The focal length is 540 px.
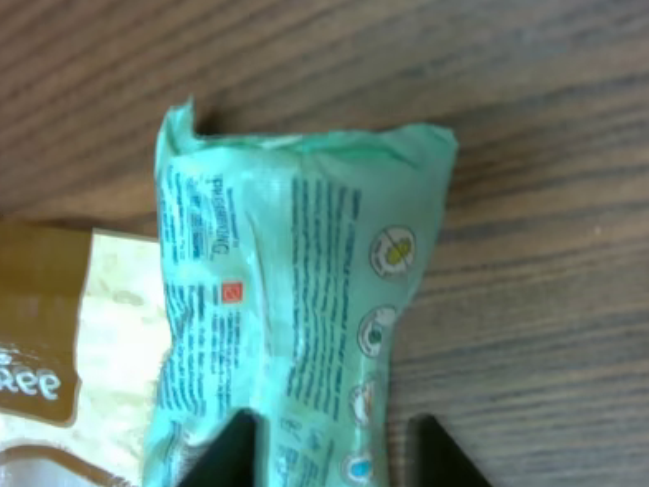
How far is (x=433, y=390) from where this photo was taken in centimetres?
15.8

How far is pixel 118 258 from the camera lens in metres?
0.167

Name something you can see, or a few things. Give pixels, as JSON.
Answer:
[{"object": "packet", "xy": [298, 261]}]

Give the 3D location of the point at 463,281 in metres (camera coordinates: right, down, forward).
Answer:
(0.039, 0.011, 0.150)

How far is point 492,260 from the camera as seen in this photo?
0.146 metres

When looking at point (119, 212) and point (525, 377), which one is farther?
point (119, 212)

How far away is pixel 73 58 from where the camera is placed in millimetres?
166

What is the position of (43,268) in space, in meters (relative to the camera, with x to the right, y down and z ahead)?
(-0.087, 0.008, 0.169)

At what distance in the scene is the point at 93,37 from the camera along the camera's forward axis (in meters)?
0.163

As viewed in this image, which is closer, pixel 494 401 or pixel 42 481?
pixel 494 401

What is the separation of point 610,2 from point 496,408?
11.3cm

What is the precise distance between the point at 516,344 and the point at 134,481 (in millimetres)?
129

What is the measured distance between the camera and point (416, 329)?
156 millimetres

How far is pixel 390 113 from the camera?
0.145 m

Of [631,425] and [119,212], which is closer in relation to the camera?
[631,425]

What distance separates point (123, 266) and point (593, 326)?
0.138m

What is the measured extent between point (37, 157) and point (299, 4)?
0.098 metres

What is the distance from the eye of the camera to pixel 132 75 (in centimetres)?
16.2
